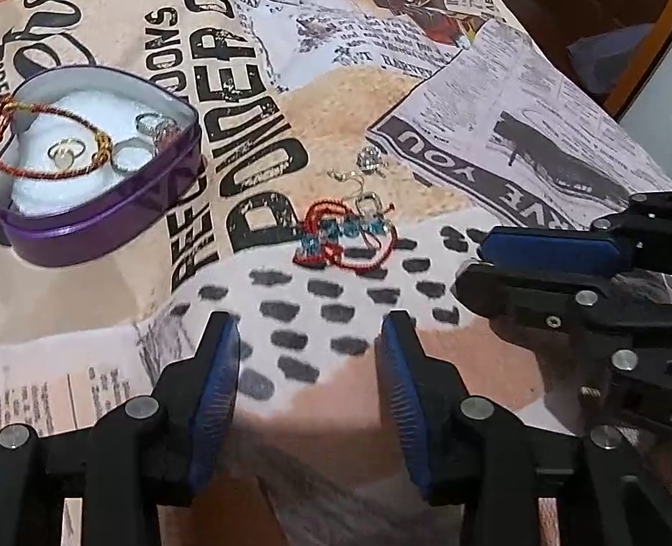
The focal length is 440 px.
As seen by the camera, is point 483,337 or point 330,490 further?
point 483,337

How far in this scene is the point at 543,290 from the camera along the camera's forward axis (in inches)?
5.22

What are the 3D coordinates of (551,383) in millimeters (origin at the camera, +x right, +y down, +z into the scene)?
(73, 39, 135)

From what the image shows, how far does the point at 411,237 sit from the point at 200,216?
8.7 centimetres

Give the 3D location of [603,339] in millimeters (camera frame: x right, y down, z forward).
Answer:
(74, 21, 106)

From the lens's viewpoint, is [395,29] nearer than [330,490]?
No

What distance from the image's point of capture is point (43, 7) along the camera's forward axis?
0.24 m

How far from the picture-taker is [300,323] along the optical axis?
13.8 centimetres

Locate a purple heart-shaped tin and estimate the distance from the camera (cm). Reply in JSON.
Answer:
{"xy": [95, 211], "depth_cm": 15.2}

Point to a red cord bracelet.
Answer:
[37, 153]

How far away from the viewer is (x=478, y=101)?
0.920 ft

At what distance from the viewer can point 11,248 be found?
0.516 ft

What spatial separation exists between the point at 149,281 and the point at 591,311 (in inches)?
6.24

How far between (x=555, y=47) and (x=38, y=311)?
1.98 meters

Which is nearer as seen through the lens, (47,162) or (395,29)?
(47,162)

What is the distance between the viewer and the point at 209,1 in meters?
0.26

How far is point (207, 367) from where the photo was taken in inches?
3.77

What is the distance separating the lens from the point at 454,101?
26.5 cm

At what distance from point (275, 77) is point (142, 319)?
0.564 ft
